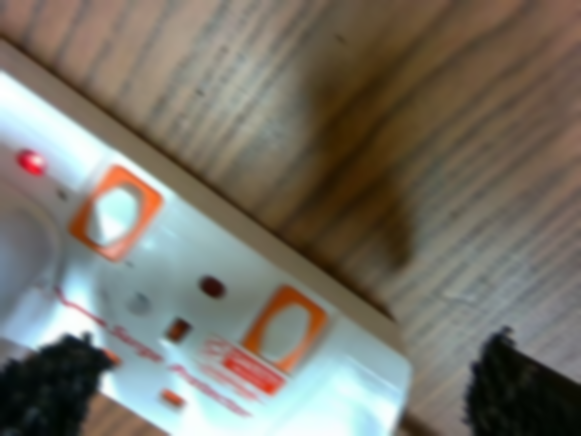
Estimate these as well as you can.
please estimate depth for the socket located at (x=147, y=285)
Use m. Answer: ~0.105 metres.
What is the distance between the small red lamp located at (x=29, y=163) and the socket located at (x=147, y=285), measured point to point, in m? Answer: ~0.042 metres.
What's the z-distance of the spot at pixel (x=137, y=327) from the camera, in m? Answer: ~0.109 metres.
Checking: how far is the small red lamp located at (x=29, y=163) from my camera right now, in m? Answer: ~0.096 metres.
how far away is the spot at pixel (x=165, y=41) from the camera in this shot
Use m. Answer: ~0.108 metres.
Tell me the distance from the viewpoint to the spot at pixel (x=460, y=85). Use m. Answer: ~0.106 metres.
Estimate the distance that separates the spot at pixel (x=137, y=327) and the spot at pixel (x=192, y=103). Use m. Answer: ~0.065 metres.
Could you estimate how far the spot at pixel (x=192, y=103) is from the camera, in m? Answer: ~0.113 metres.
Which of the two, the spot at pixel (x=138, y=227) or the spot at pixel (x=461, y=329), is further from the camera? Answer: The spot at pixel (x=461, y=329).
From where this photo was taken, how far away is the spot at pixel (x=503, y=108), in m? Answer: ~0.107 metres.
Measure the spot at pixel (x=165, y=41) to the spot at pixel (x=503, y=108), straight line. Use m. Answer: ~0.095 metres.
